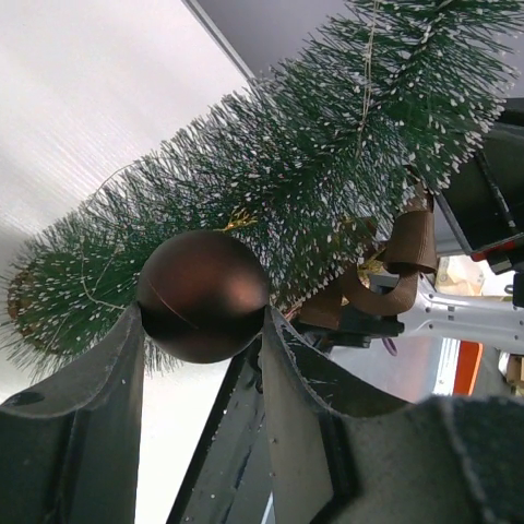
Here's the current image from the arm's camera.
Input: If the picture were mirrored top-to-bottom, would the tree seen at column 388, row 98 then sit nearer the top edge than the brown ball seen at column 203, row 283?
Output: no
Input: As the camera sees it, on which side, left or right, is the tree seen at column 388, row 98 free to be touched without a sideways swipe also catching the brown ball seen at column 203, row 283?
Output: right
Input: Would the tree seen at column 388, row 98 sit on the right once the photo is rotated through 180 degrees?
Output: no
